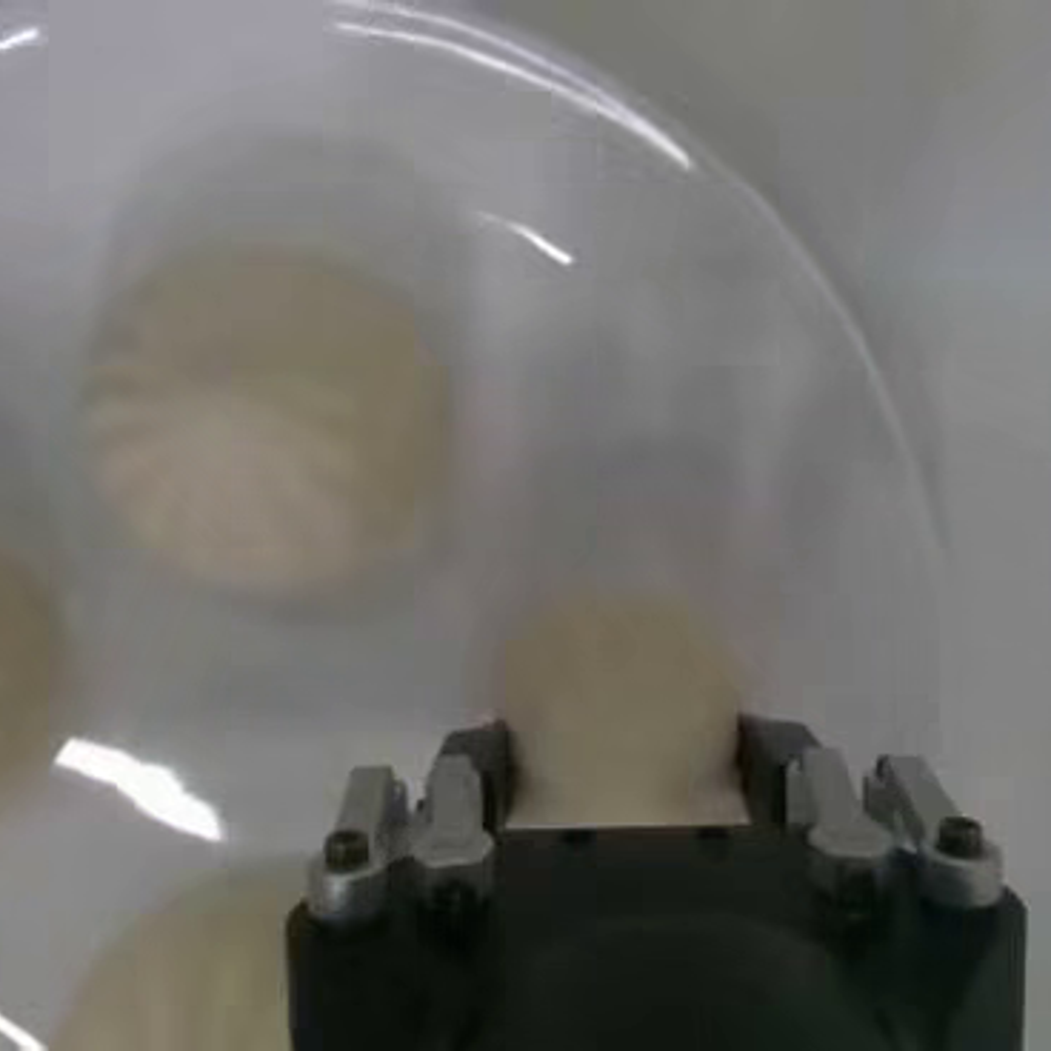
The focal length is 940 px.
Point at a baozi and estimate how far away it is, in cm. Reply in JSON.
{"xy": [609, 684], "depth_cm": 22.8}
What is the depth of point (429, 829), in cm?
16.4
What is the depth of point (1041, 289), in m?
0.277
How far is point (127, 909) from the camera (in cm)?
23.2
